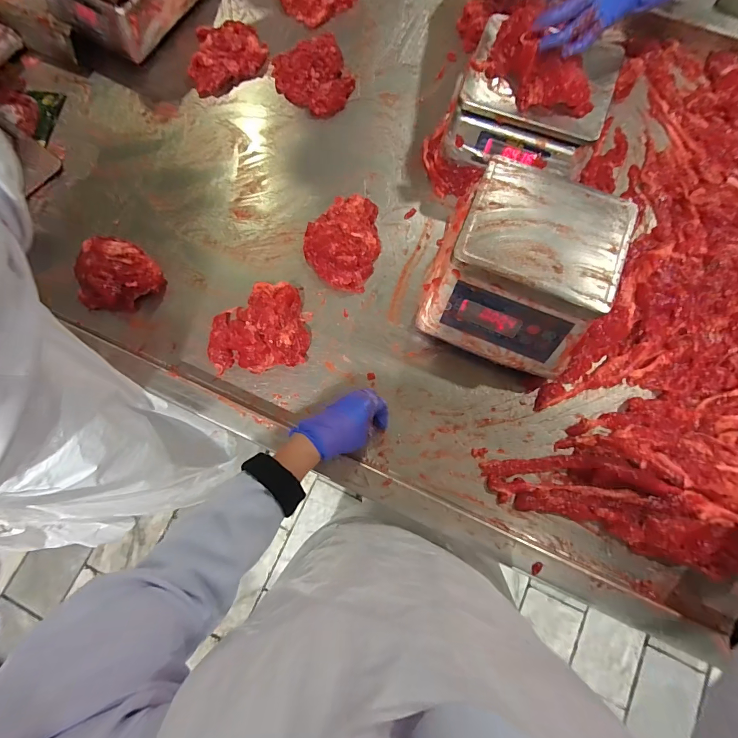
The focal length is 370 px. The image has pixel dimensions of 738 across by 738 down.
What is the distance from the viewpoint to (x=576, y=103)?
0.548 meters

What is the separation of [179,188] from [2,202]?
0.350m

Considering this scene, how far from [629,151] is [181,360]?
868mm

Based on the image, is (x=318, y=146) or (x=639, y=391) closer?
(x=639, y=391)

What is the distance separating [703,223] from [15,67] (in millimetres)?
1310

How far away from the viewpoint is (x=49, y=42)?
700mm

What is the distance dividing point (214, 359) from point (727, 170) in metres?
0.915

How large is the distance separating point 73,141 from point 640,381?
1.075 meters

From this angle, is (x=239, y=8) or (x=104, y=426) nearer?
(x=104, y=426)

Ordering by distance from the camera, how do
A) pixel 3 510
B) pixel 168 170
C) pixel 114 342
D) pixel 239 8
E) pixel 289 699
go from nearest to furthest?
pixel 289 699, pixel 3 510, pixel 114 342, pixel 168 170, pixel 239 8

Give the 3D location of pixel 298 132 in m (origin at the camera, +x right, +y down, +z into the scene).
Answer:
(-0.135, -0.449, 0.702)

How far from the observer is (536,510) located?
53.0 cm

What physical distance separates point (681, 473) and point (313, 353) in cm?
55.7

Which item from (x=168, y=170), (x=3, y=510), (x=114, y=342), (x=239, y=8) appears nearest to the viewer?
(x=3, y=510)

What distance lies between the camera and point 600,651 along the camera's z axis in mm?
1171

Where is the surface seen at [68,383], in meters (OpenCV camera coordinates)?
(-0.350, 0.017, 0.431)

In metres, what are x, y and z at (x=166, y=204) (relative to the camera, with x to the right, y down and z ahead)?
(-0.358, -0.291, 0.654)

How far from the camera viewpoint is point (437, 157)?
66.6cm

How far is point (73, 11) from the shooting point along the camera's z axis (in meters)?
0.684

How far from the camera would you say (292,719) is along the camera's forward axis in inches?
5.88

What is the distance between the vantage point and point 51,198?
0.649 metres

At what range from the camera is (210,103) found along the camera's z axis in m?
0.709
